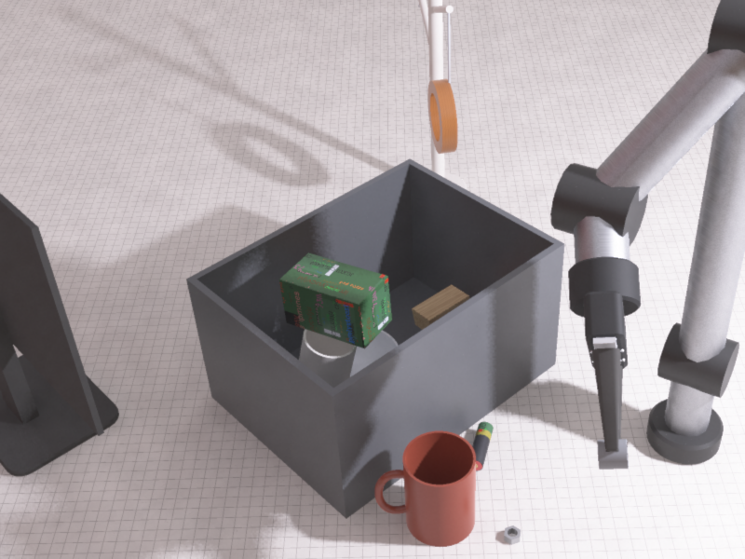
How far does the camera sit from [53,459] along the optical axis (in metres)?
1.415

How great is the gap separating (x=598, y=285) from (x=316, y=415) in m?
0.393

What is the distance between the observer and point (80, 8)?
2.569m

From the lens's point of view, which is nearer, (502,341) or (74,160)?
(502,341)

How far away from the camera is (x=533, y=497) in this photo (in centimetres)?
132.4

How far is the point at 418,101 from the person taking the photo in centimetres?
212.3

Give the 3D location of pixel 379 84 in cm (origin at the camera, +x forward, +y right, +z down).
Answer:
(218.7, 1.5, -41.1)

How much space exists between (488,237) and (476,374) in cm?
21.5

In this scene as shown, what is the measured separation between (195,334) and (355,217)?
1.041ft

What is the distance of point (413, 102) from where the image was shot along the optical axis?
212.2 centimetres

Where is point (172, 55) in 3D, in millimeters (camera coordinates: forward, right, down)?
(2344, -451, -506)

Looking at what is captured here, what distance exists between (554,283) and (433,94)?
409 mm

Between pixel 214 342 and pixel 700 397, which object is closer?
pixel 700 397

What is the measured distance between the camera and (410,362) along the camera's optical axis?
125.1 cm

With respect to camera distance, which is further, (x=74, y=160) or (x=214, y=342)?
(x=74, y=160)

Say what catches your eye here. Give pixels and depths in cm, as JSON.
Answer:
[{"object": "box", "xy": [336, 300], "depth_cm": 131.6}, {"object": "mug", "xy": [436, 503], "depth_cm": 122.2}]

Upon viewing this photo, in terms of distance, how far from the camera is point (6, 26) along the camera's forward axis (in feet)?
8.244

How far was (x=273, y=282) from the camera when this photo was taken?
1.459 m
